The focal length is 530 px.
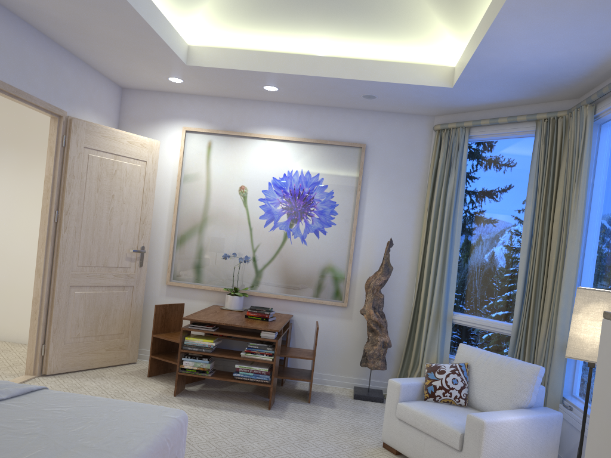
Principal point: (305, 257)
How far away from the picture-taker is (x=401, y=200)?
470cm

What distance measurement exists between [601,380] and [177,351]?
350 centimetres

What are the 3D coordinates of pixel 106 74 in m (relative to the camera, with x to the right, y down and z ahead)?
(-1.70, -1.56, 4.51)

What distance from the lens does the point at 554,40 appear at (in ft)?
9.37

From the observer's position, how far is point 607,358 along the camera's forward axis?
195cm

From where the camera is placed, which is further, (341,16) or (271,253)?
(271,253)

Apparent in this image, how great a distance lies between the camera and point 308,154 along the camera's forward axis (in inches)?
187

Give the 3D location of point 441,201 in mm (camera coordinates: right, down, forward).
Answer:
(1142, -472, 4444)

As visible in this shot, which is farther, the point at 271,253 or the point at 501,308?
the point at 271,253

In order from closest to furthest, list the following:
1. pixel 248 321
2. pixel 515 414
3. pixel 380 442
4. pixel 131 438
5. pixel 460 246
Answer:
pixel 131 438 < pixel 515 414 < pixel 380 442 < pixel 248 321 < pixel 460 246

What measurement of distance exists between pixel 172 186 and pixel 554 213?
323 centimetres

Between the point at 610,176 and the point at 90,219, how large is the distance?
3774mm

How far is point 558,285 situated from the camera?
360 centimetres

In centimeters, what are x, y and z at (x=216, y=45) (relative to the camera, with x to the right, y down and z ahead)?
(-69, -165, 412)

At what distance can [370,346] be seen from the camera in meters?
4.49

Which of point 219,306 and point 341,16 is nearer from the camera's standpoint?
point 341,16

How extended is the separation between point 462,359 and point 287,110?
2673mm

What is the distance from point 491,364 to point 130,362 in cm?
311

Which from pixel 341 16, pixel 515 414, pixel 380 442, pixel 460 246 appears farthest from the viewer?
pixel 460 246

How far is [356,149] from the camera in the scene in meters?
4.72

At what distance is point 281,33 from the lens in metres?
3.93

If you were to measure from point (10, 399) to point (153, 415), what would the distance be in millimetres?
561

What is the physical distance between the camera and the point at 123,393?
3.92 meters
